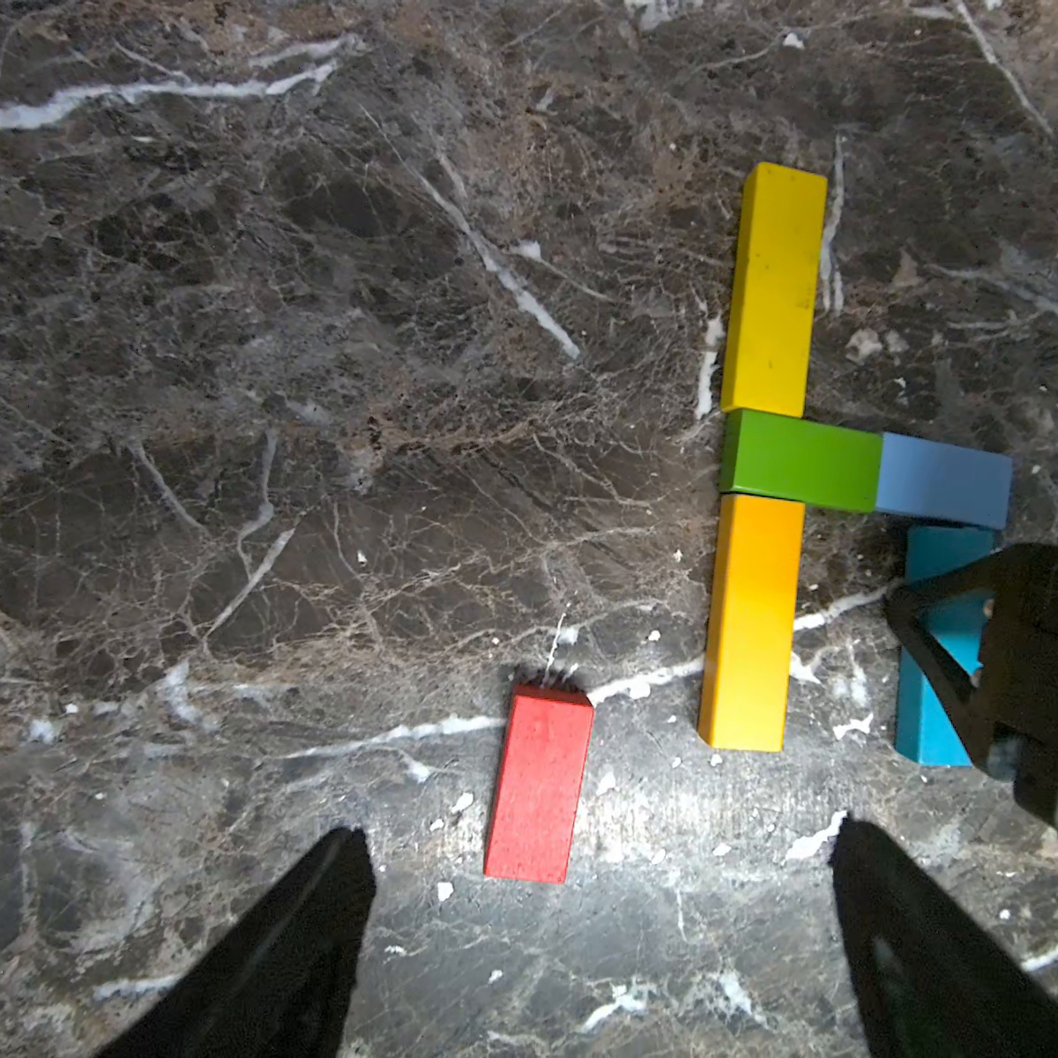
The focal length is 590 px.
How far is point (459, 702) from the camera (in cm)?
22.3
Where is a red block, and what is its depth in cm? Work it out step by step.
Pixel: (551, 721)
Opposite edges: (500, 779), (579, 792)
Apparent span = sqrt((579 - 500)^2 + (792 - 779)^2) = 80 px
True span ≈ 2.9 cm
Distance = focal length * true span / apparent span = 590 * 2.9 / 80 = 21.4 cm
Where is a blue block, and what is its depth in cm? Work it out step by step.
Pixel: (939, 482)
Opposite edges: (939, 520), (948, 445)
Apparent span = sqrt((948 - 939)^2 + (520 - 445)^2) = 76 px
True span ≈ 2.9 cm
Distance = focal length * true span / apparent span = 590 * 2.9 / 76 = 22.5 cm
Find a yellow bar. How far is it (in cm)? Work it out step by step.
Pixel: (757, 563)
Opposite edges: (711, 619), (792, 627)
Apparent span = sqrt((792 - 711)^2 + (627 - 619)^2) = 81 px
True span ≈ 3.2 cm
Distance = focal length * true span / apparent span = 590 * 3.2 / 81 = 23.3 cm
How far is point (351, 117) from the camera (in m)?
0.220
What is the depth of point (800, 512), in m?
0.230
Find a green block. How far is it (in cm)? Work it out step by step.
Pixel: (786, 457)
Opposite edges: (723, 448), (878, 473)
Apparent span = sqrt((878 - 723)^2 + (473 - 448)^2) = 157 px
True span ≈ 6.3 cm
Distance = focal length * true span / apparent span = 590 * 6.3 / 157 = 23.7 cm
